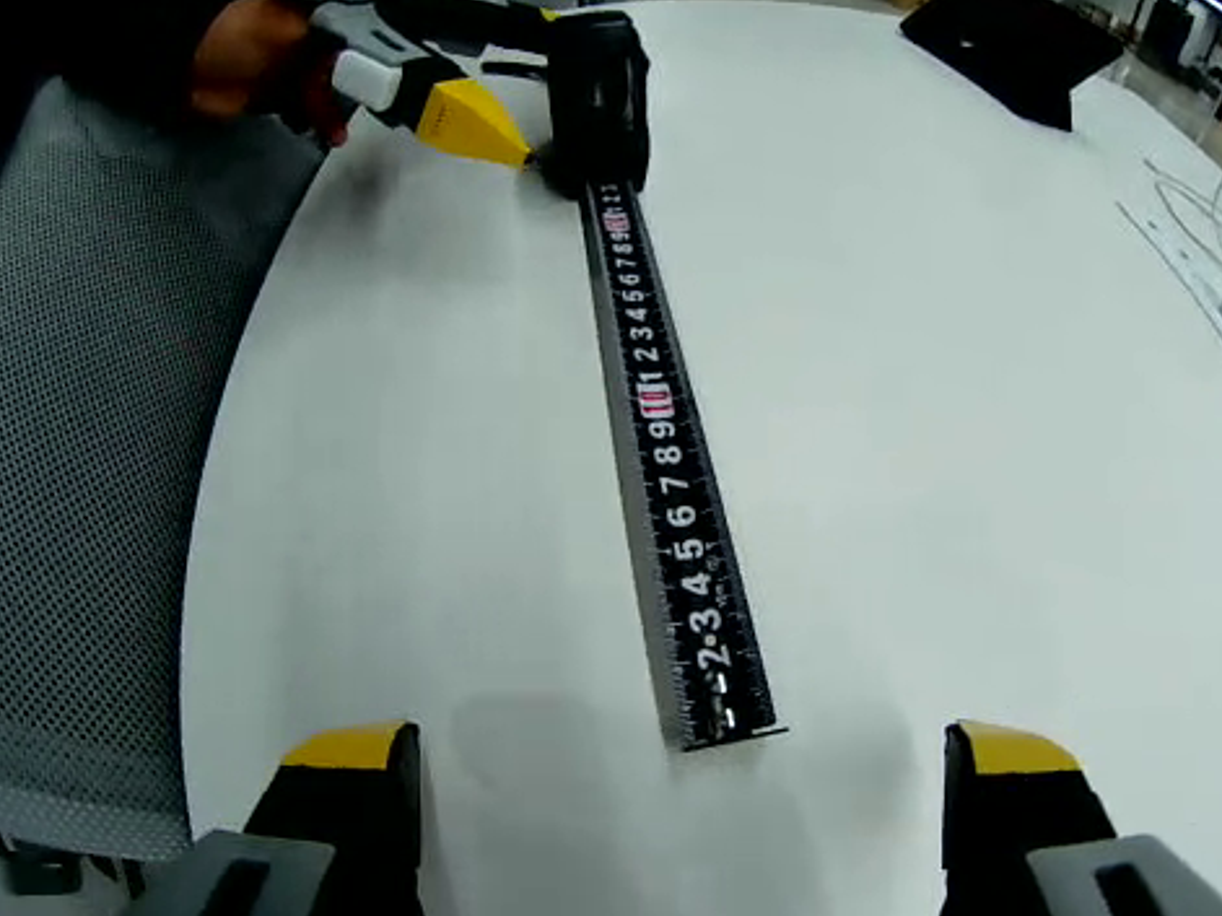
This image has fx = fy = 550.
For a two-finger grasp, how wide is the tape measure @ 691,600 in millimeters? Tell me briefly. Around 27mm, I'd say.
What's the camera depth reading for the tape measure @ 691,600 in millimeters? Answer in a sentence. The camera is 139mm from the tape measure @ 691,600.
